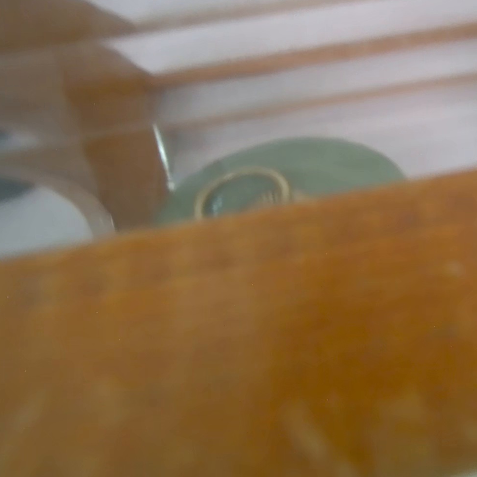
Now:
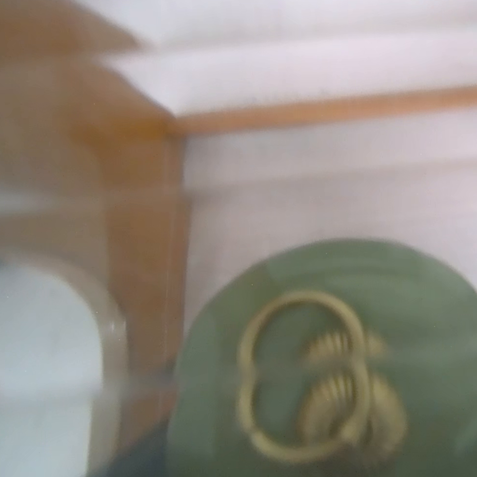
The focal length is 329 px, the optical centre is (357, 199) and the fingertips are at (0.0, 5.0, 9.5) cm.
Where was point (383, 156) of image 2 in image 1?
[347, 88]
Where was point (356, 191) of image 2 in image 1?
[321, 115]
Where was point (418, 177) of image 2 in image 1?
[381, 100]
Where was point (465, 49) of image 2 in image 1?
out of view
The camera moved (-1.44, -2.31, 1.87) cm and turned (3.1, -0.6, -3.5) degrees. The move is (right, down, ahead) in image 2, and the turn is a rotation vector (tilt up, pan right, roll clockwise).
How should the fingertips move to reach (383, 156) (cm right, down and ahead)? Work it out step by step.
Match in image 1: (347, 88)
Lens distortion: small, but non-square pixels can throw off triangulation
Depth by eye ≈ 18.2 cm
Right of the camera = (x − centre x) × depth ÷ focal length = (383 − 357) × 18.2 ÷ 329 = 1.4 cm
Down from the camera = (y − centre y) × depth ÷ focal length = (156 − 199) × 18.2 ÷ 329 = -2.4 cm
From the fingertips = (right, down, depth) − fingertips = (1.4, -2.4, 18.2) − (0.0, 5.0, 9.5) = (1.4, -7.4, 8.7) cm
Is that point where the fingertips would close? no
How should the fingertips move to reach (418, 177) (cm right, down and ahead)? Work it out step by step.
Match in image 1: (381, 100)
Lens distortion: small, but non-square pixels can throw off triangulation
Depth by eye ≈ 18.0 cm
Right of the camera = (x − centre x) × depth ÷ focal length = (418 − 357) × 18.0 ÷ 329 = 3.3 cm
Down from the camera = (y − centre y) × depth ÷ focal length = (177 − 199) × 18.0 ÷ 329 = -1.2 cm
From the fingertips = (right, down, depth) − fingertips = (3.3, -1.2, 18.0) − (0.0, 5.0, 9.5) = (3.3, -6.2, 8.5) cm
Is that point where the fingertips would close? no
